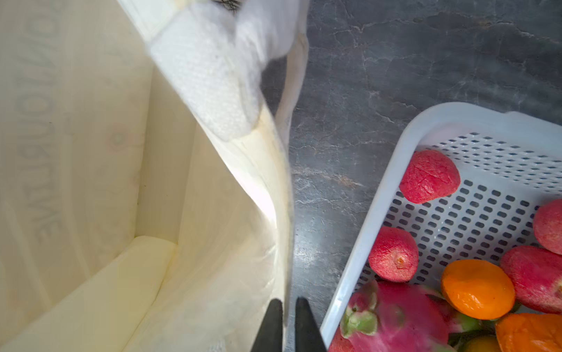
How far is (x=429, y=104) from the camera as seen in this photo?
26.2cm

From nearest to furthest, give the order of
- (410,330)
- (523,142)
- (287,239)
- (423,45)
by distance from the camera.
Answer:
(287,239) < (523,142) < (410,330) < (423,45)

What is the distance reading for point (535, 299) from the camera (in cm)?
22.0

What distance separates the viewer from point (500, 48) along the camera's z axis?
9.52 inches

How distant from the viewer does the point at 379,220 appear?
7.46 inches

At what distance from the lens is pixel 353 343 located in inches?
9.54

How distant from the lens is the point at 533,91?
9.53 inches

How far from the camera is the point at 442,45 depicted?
25.1cm

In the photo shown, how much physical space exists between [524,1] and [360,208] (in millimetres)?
260

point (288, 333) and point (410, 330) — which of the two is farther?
point (410, 330)

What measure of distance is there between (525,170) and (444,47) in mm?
141

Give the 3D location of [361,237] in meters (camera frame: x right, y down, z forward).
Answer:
(0.068, 0.048, 0.194)

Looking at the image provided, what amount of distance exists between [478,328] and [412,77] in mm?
282

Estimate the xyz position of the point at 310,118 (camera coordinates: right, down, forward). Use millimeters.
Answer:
(38, -66, 290)

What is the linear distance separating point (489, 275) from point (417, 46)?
9.37 inches

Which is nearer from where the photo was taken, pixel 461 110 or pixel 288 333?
pixel 288 333

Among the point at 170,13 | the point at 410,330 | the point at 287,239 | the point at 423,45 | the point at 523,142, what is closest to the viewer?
the point at 170,13

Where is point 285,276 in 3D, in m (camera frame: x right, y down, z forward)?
(0.002, 0.041, 0.102)

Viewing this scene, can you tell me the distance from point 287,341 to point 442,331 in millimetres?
240

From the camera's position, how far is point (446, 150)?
0.767 feet

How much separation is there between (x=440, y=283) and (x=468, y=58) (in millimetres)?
248

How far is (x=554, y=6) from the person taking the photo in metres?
0.227

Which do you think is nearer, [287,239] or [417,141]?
[287,239]
